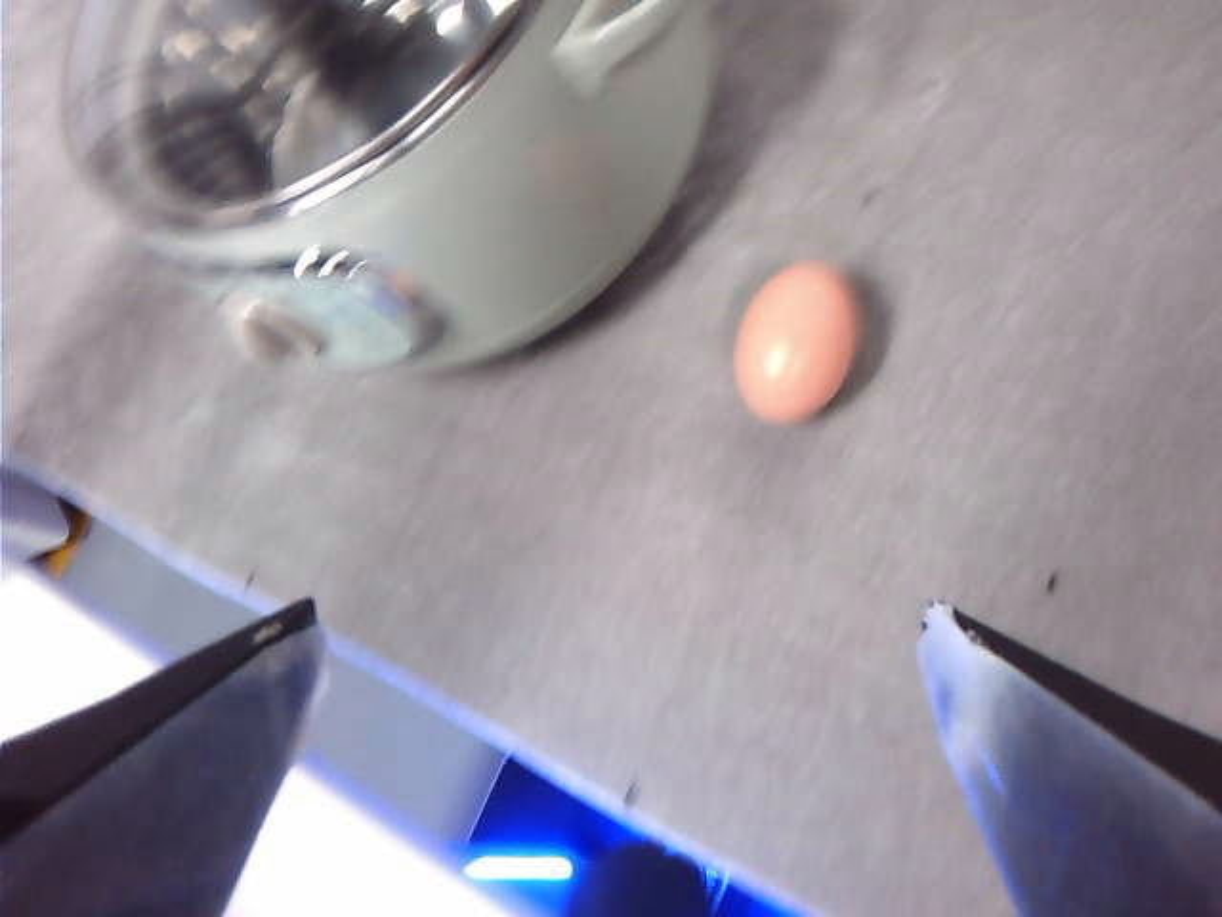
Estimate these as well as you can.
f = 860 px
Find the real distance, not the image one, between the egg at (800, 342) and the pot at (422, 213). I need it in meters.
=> 0.137
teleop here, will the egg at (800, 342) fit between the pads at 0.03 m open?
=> no
